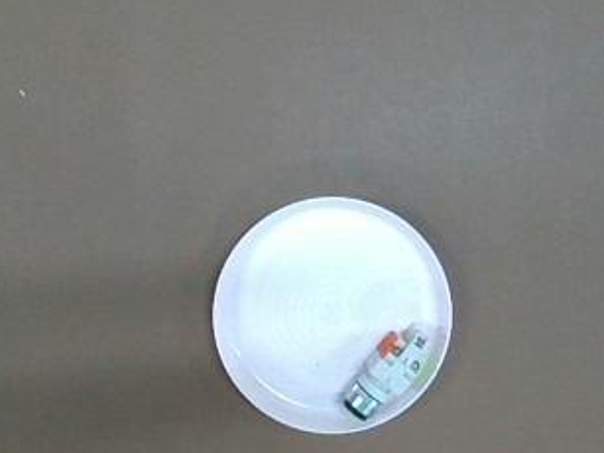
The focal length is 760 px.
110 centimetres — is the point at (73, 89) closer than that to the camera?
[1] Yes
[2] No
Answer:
1
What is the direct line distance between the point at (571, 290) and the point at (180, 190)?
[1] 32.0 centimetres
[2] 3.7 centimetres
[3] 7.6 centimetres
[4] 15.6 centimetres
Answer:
1
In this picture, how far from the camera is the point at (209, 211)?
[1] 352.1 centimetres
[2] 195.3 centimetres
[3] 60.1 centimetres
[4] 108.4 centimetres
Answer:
3
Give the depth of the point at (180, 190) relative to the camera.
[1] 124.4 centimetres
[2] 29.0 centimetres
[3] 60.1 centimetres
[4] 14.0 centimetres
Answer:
3
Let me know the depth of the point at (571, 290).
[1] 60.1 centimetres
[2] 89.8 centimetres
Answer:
1
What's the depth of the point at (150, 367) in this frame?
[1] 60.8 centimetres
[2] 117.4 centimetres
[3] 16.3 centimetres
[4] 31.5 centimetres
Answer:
1
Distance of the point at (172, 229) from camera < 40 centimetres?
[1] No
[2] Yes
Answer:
1
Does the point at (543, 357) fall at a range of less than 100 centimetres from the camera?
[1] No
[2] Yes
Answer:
2
